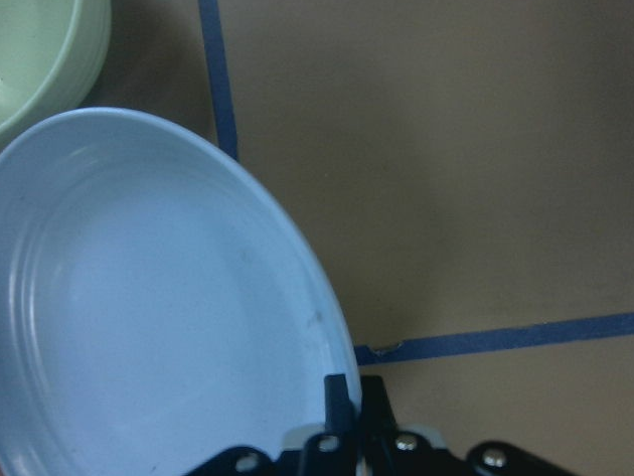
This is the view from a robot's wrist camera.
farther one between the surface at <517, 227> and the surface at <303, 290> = the surface at <517, 227>
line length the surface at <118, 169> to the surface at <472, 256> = 0.16 m
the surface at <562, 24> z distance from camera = 0.21 m
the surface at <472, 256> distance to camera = 0.22 m
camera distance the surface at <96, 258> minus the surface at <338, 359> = 0.04 m
